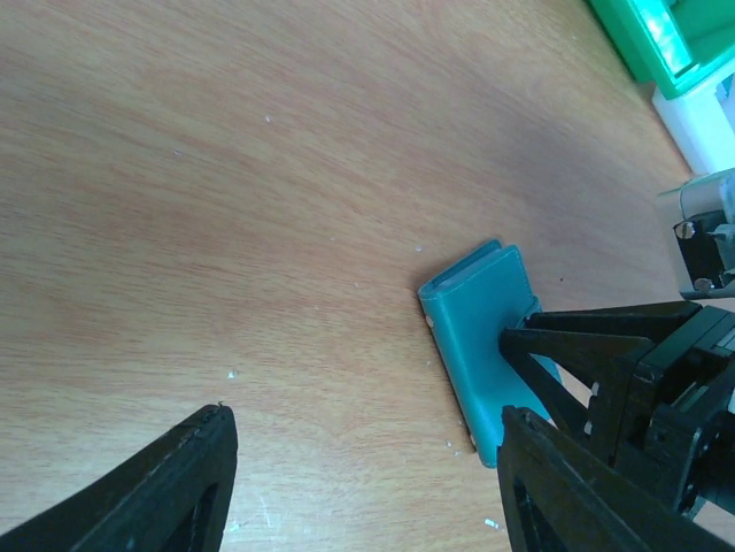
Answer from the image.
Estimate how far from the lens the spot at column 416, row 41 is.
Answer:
Approximately 24.8 centimeters
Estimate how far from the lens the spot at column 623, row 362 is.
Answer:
Approximately 16.9 centimeters
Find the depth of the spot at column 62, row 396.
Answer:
Approximately 15.1 centimeters
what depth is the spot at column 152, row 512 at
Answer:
Approximately 6.6 centimeters
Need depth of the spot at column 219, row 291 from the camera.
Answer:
Approximately 18.2 centimeters
